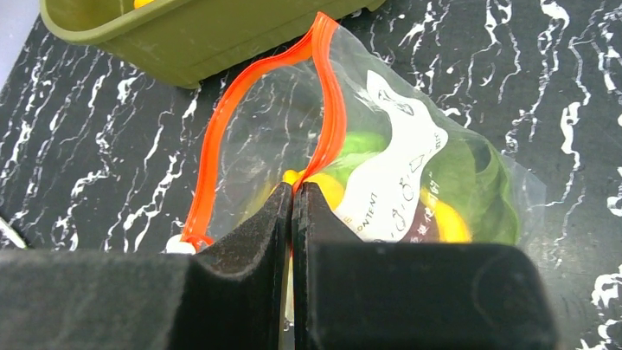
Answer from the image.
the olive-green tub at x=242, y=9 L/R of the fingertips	left
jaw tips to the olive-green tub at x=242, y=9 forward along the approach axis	260 millimeters
